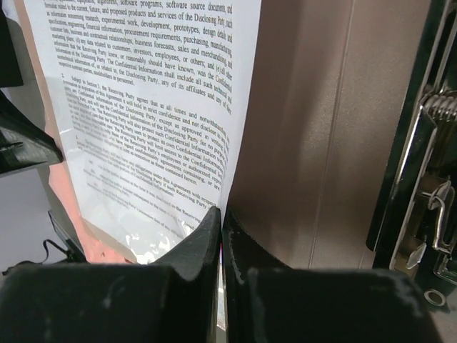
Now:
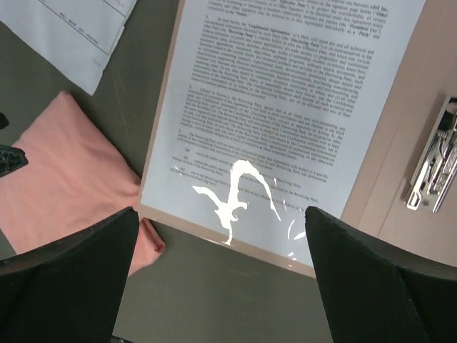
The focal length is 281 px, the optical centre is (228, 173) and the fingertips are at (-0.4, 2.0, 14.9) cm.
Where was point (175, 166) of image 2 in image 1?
[88, 180]
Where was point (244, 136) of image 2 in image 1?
[132, 146]
